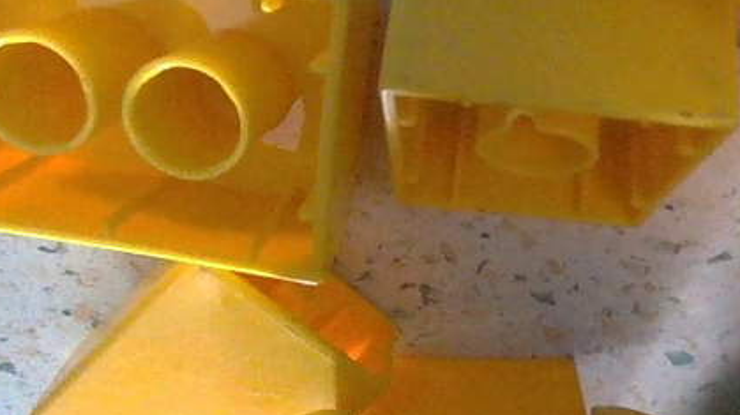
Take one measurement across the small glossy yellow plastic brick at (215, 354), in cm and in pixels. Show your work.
True span: about 4.8 cm
Edges: (34, 410), (372, 307)
Span in pixels = sqrt((372 - 34)^2 + (410 - 307)^2) = 353 px
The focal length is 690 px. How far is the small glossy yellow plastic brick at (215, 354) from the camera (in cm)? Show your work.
Depth = focal length * true span / span in pixels = 690 * 4.8 / 353 = 9.4 cm
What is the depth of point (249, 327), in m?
0.088
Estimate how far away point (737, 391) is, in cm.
10.7
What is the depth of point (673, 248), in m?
0.098
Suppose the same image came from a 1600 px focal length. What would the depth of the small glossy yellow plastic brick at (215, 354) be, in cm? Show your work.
Depth = focal length * true span / span in pixels = 1600 * 4.8 / 353 = 21.8 cm
